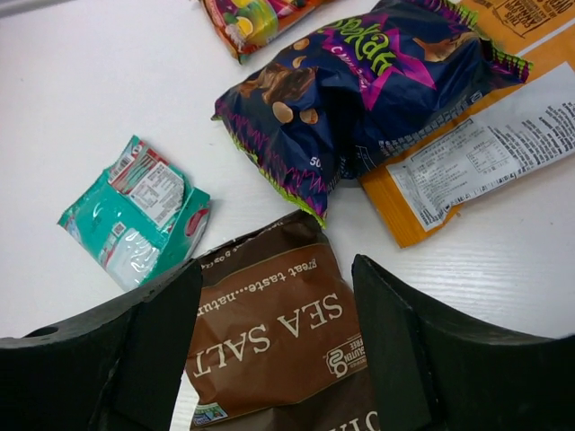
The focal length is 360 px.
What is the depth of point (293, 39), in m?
0.367
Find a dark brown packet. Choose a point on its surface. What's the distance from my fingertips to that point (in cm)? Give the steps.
Where the fingertips would meet: pixel (276, 264), depth ≈ 14.9 cm
Dark brown packet: pixel (270, 350), depth ≈ 24.0 cm
Ahead = object depth − fingertip depth = 24.0 − 14.9 = 9.1 cm
Right of the fingertips ≈ -0.7 cm
Down from the fingertips ≈ 7.0 cm
Distance = √(ahead² + right² + down²) = √(9.1² + (-0.7)² + 7.0²) = 11.5 cm
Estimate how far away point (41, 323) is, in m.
0.382
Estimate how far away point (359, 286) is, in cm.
13.5
